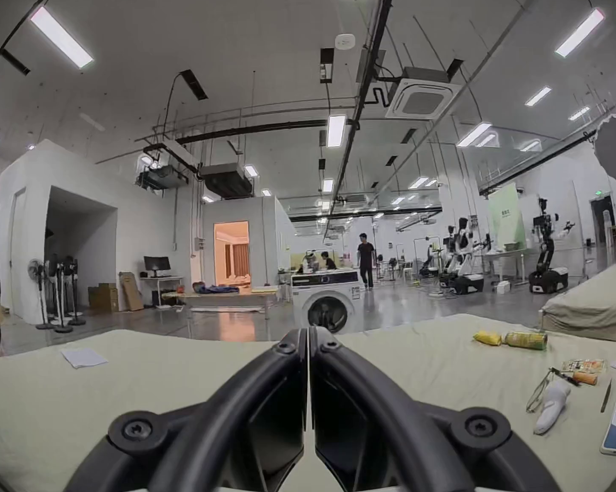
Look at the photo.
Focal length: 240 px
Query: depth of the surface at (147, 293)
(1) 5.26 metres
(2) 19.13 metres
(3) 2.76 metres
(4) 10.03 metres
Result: 1
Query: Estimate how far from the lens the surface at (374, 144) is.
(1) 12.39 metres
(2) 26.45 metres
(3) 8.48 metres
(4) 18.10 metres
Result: 3
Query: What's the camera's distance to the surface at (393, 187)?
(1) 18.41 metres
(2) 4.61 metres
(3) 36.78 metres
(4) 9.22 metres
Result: 4
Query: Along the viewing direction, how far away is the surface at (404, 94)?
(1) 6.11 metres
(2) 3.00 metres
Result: 2
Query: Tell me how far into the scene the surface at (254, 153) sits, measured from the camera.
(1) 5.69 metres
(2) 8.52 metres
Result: 2
